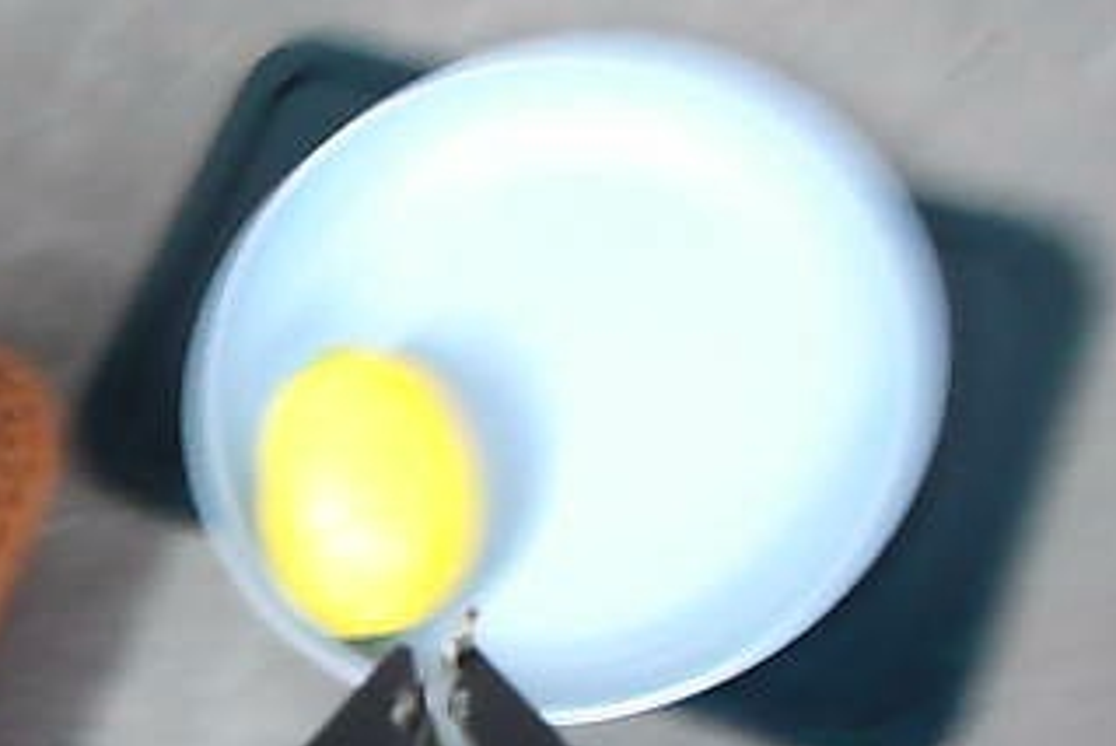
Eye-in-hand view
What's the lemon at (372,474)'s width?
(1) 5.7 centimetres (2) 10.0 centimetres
1
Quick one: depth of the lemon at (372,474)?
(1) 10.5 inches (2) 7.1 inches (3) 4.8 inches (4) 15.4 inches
4
